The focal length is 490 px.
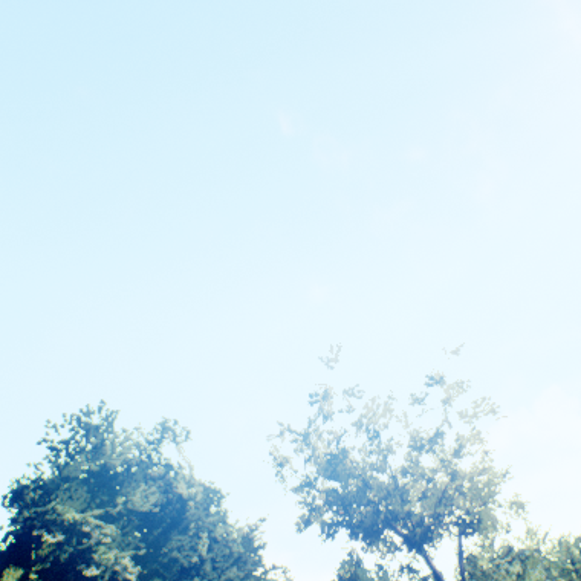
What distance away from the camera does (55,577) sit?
131 ft

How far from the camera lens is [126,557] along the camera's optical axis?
46552mm

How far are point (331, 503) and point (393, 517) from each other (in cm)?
569

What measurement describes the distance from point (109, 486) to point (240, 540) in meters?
23.9

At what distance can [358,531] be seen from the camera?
27.8m

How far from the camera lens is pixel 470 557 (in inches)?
1097

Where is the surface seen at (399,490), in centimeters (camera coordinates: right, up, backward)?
(680, -1252, -2816)

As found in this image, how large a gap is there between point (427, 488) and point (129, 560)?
32.0m

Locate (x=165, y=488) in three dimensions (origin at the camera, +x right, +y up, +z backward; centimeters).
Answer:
(-1386, -2380, -5729)

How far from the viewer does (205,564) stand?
53.2 meters

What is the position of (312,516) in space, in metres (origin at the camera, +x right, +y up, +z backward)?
(1.75, -16.00, -32.57)

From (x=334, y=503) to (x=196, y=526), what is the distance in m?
31.8

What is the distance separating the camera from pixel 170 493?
54489 mm

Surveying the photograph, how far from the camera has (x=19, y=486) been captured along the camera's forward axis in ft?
177

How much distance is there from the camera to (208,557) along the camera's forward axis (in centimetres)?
5369

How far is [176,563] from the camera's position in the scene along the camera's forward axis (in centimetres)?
5103
